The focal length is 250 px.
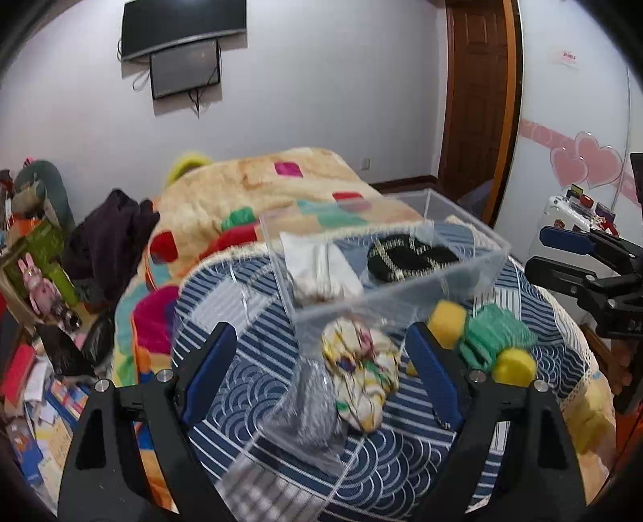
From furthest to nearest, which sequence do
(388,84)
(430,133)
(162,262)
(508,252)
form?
(430,133)
(388,84)
(162,262)
(508,252)

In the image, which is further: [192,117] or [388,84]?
[388,84]

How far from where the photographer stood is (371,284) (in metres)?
0.288

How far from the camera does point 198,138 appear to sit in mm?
1191

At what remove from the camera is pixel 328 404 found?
5.70 inches

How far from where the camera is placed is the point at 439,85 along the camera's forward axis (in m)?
1.655

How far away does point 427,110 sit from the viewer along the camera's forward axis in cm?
177.9

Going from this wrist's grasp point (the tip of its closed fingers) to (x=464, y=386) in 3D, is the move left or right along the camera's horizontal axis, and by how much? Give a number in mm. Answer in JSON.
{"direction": "right", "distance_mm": 47}

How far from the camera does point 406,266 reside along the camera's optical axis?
26.7 centimetres

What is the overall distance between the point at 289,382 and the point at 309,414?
59 millimetres

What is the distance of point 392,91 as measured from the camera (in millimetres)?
1544

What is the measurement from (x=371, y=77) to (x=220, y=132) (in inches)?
44.48

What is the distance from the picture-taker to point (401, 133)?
5.961 ft

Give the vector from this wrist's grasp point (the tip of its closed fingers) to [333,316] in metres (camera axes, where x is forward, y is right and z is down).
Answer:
(0.045, 0.009, 0.006)

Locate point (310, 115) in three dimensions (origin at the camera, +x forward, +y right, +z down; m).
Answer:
(1.427, -0.075, -0.943)

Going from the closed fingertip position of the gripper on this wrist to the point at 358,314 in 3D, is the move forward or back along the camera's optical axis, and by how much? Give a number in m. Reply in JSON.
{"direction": "forward", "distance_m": 0.055}

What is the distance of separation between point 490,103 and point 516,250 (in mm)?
1204

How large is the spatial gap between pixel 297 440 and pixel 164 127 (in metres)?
1.538

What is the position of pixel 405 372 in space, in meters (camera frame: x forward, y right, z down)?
(0.197, 0.075, 0.101)

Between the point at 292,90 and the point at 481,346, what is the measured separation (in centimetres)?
160.9

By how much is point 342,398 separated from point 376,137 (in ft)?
6.426

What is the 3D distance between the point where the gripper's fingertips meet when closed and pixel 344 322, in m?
0.047

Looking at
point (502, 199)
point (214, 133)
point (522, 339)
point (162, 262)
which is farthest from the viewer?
point (214, 133)

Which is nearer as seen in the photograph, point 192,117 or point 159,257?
point 159,257

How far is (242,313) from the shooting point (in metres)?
0.251

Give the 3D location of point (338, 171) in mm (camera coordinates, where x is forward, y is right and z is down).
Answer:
(823, 57, -308)

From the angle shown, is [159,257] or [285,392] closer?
[285,392]
